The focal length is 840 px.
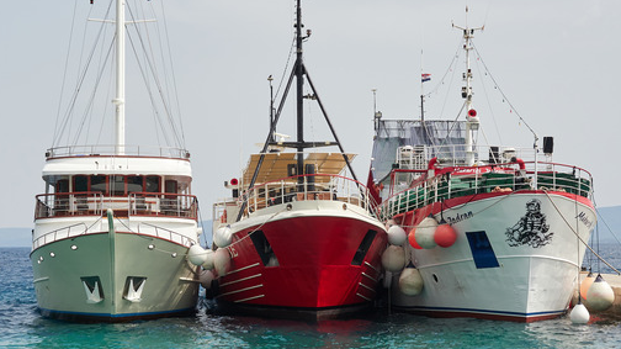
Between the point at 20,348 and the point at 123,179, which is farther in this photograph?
the point at 123,179

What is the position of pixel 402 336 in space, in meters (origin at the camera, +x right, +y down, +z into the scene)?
(2.47, 4.34, 22.91)

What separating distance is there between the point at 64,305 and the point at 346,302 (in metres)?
8.26

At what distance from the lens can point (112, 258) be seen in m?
23.2

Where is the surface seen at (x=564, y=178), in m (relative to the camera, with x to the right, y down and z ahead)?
(7.40, 0.11, 24.55)

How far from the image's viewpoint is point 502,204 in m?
23.4

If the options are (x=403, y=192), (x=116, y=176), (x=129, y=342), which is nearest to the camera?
(x=129, y=342)

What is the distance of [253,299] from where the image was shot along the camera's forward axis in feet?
86.4

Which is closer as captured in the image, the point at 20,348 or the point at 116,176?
the point at 20,348

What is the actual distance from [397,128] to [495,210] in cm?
2497

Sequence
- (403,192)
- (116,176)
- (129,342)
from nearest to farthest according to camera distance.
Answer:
(129,342)
(116,176)
(403,192)

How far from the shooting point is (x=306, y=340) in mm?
21711

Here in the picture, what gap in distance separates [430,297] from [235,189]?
12.3 meters

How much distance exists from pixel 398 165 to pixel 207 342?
1305cm

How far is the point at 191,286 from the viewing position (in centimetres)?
2659

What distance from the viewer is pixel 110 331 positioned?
2294 cm

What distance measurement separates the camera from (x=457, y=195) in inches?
977

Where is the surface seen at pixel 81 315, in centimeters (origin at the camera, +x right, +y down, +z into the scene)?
(-658, 404, 2438)

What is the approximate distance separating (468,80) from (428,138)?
17.5 m

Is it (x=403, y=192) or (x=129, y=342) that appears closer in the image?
(x=129, y=342)

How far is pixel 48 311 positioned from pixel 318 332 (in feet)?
28.5

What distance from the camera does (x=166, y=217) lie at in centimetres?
2535

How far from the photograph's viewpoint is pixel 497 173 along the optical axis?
78.9ft
